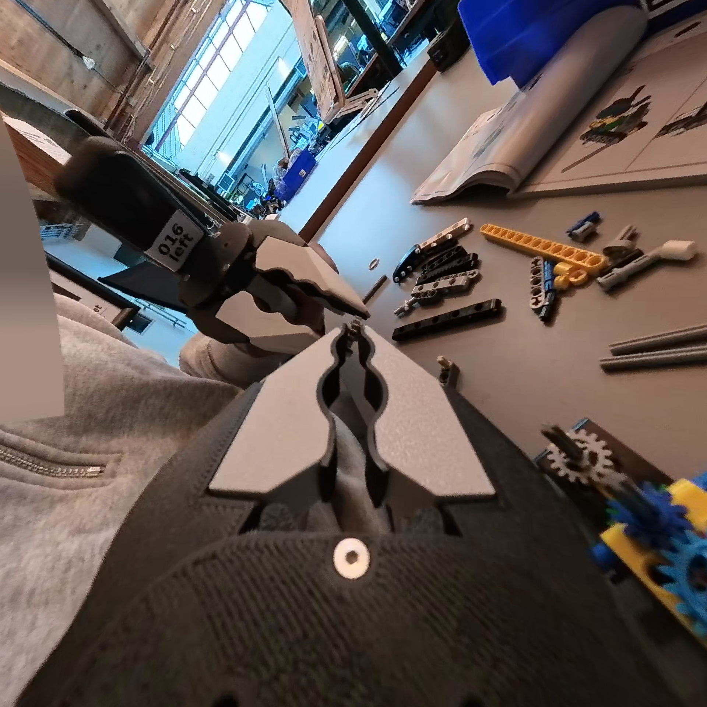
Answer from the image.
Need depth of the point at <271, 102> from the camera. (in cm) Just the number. 216.7
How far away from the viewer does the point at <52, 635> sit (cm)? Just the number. 10.7
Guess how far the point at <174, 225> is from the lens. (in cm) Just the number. 20.6
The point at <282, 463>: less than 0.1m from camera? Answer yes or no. Yes.
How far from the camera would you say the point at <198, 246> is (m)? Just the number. 0.231
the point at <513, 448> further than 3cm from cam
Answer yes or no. Yes.
